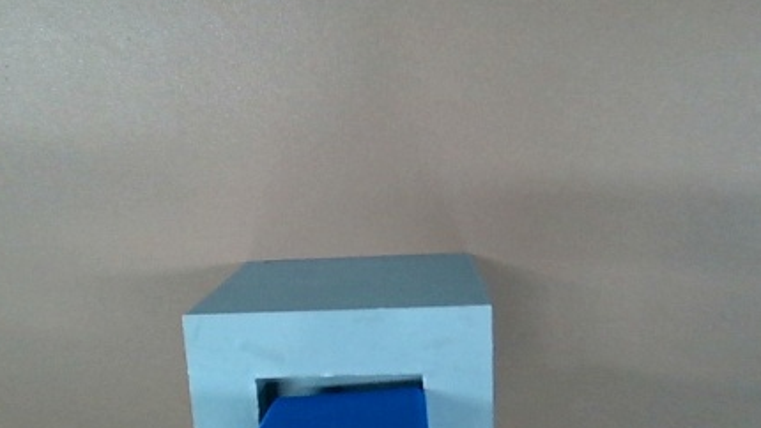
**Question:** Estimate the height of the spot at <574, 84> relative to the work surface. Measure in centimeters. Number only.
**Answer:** 0.0

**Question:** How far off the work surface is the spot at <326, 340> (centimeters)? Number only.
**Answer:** 7.9

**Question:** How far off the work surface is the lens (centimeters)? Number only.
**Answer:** 27.0

